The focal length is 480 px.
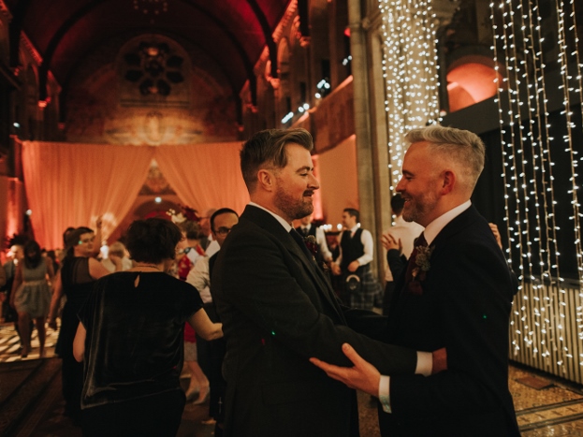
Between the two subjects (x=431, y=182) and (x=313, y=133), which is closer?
(x=431, y=182)

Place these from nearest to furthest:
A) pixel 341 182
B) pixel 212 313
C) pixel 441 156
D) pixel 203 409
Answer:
1. pixel 441 156
2. pixel 212 313
3. pixel 203 409
4. pixel 341 182

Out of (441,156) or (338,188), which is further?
(338,188)

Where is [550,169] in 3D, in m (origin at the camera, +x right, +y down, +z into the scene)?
(2.52, -0.47, 4.66)

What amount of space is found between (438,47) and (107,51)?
54.1 ft

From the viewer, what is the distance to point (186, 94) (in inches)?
811

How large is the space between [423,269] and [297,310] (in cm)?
38

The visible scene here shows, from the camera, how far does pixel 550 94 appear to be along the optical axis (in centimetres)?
468

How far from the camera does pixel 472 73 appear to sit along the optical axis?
1083cm

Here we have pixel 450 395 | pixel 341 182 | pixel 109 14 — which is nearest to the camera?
pixel 450 395

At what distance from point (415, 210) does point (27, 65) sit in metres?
17.8

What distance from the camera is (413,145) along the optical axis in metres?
1.48

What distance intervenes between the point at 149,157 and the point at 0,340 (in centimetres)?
932

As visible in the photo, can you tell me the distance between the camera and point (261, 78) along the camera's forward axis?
59.8 ft

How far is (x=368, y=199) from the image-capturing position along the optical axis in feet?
26.6

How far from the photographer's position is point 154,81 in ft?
66.4

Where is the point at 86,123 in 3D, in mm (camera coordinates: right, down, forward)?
(-8254, -3845, 19560)

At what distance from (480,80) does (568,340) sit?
8.06 metres

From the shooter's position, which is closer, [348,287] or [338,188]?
[348,287]

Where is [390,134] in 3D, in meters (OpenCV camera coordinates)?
(1.53, -1.30, 7.42)

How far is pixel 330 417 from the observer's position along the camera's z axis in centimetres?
143

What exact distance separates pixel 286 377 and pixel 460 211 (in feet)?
2.28

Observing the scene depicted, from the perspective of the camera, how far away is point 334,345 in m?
1.26
